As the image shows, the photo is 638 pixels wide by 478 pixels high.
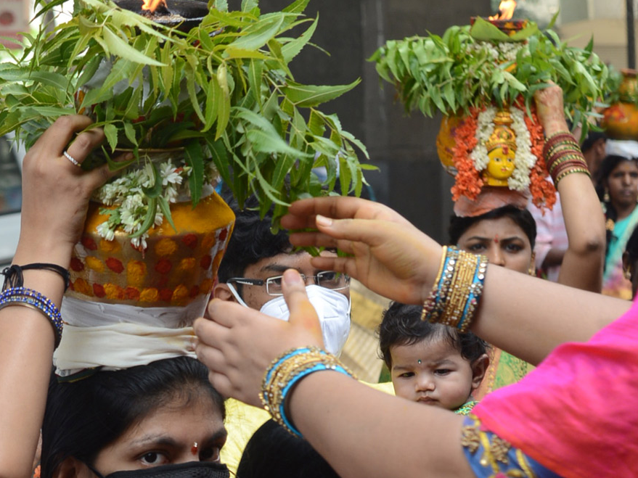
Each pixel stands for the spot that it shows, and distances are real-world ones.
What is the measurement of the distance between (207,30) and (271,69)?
0.16 meters

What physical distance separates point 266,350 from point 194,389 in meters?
0.76

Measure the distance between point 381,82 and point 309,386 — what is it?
12.5ft

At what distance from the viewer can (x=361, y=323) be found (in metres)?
6.21

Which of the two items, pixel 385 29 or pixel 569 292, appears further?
pixel 385 29

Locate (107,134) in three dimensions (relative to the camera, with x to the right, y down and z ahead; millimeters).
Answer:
(-399, -196, 1773)

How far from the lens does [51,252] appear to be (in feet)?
6.11

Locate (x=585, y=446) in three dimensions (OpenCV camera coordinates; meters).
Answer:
(0.40, 0.31, 1.36)

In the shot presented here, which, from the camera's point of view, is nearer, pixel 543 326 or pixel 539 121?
pixel 543 326

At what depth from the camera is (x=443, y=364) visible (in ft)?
11.4

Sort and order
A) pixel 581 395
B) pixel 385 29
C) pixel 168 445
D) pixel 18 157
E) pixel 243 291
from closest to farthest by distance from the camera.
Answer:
pixel 581 395 < pixel 168 445 < pixel 243 291 < pixel 385 29 < pixel 18 157

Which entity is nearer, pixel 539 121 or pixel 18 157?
pixel 539 121

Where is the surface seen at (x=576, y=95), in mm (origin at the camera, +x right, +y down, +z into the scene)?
(1164, -649, 4185)

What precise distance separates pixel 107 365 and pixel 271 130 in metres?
0.65

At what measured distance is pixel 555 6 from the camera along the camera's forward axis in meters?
11.0

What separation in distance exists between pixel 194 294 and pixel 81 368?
1.03ft

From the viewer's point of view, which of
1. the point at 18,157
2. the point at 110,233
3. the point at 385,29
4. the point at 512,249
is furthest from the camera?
the point at 18,157

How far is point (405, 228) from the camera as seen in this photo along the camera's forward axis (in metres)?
1.97

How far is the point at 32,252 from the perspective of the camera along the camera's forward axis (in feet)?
6.12

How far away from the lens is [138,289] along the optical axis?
6.37ft

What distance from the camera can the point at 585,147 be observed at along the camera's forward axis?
7.25 m

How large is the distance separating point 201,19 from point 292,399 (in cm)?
77

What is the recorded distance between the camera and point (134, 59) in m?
1.60
